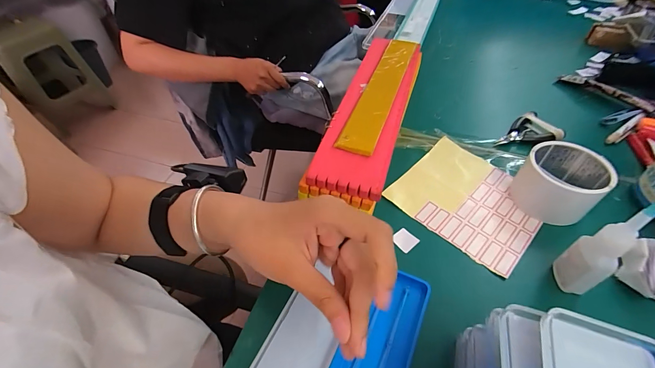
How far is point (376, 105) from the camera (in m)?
0.413
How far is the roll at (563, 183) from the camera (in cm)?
33.4
